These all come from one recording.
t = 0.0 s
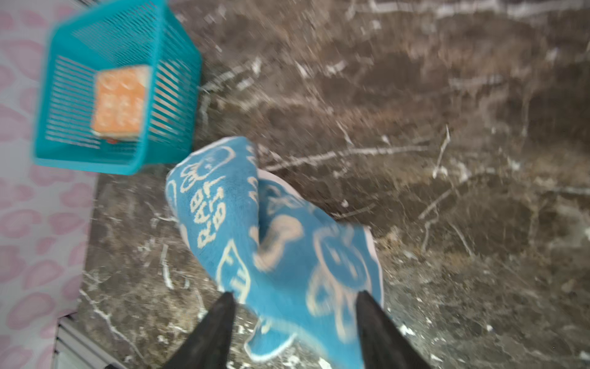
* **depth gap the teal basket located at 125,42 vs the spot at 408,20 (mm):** 146
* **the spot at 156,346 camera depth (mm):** 381
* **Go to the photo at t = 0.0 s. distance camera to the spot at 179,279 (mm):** 371
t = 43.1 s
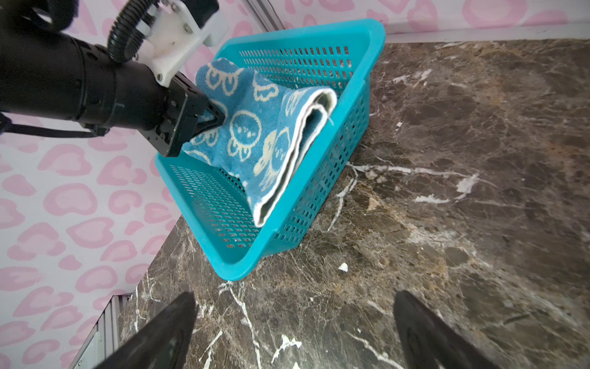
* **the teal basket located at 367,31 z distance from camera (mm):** 189
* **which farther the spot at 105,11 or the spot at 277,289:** spot at 105,11
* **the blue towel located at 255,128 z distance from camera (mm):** 277
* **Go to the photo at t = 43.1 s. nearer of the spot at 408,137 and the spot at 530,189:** spot at 530,189
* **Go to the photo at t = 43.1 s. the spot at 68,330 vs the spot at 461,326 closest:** spot at 461,326
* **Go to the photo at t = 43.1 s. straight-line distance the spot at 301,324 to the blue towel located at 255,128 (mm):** 232
